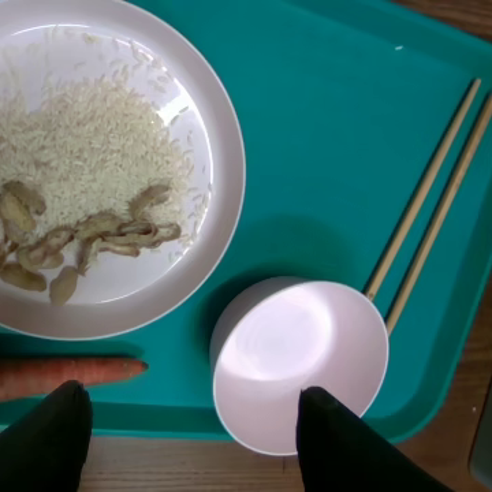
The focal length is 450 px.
1. Under 10 cm from my fingertips to the white plate at (19, 33)? Reply YES or NO.
NO
